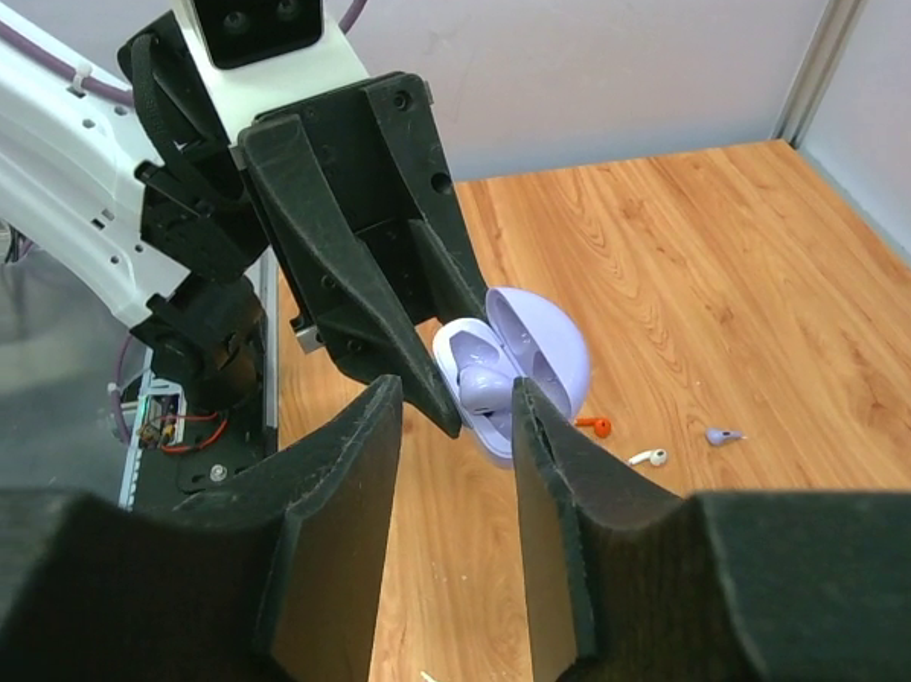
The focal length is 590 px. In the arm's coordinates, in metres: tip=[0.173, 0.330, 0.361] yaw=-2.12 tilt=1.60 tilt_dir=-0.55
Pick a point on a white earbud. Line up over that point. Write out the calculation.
White earbud: at (483, 387)
Where the gripper would land: (459, 678)
Offset right in the image ≈ 0.008 m
Offset up in the image ≈ 0.014 m
Image right, in the arm's axes = (cos(yaw), sin(yaw)) = (cos(-2.12), sin(-2.12)) = (-0.522, -0.853)
Image up, in the arm's axes = (-sin(yaw), cos(yaw)) = (0.853, -0.522)
Move = offset right × image right + offset up × image up = 0.008 × (-0.522, -0.853) + 0.014 × (0.853, -0.522) = (0.008, -0.014) m
New position = tip + move = (0.173, 0.330) + (0.008, -0.014) = (0.181, 0.316) m
Length of the move = √(0.008² + (-0.014)²) = 0.016 m
Lined up to begin with (within 0.02 m)? 0.016 < 0.02, so yes
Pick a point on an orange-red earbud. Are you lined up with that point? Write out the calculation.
Orange-red earbud: at (602, 425)
Where the gripper would land: (459, 678)
Offset right in the image ≈ 0.124 m
Offset up in the image ≈ 0.199 m
Image right, in the arm's axes = (cos(yaw), sin(yaw)) = (cos(-2.12), sin(-2.12)) = (-0.522, -0.853)
Image up, in the arm's axes = (-sin(yaw), cos(yaw)) = (0.853, -0.522)
Move = offset right × image right + offset up × image up = 0.124 × (-0.522, -0.853) + 0.199 × (0.853, -0.522) = (0.105, -0.210) m
New position = tip + move = (0.173, 0.330) + (0.105, -0.210) = (0.278, 0.120) m
Length of the move = √(0.105² + (-0.210)²) = 0.235 m
Lined up (within 0.02 m)? 0.235 ≥ 0.02, so no
